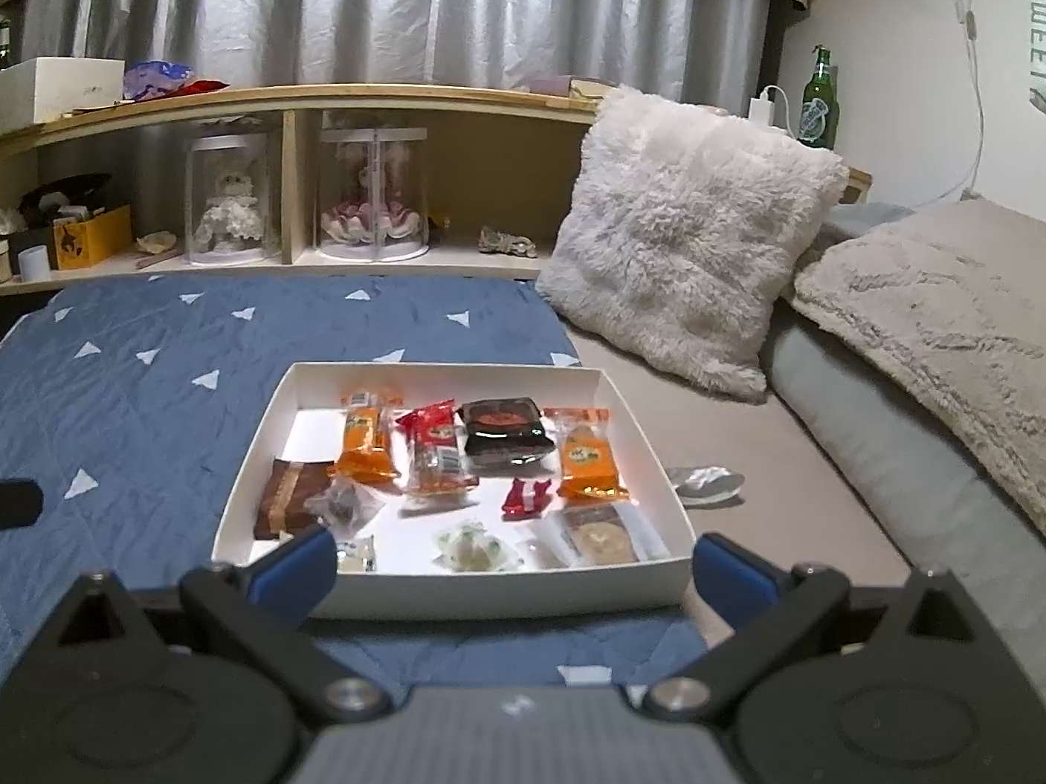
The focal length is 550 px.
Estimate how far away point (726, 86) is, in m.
1.037
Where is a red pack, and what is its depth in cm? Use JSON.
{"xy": [436, 453], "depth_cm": 44.1}
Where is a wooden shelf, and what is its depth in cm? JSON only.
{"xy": [368, 103], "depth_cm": 70.1}
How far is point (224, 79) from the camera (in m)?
0.871
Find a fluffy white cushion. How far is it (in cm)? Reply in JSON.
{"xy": [680, 238], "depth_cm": 64.5}
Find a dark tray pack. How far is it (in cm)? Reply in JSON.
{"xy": [505, 435], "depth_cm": 47.3}
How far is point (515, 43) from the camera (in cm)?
93.9
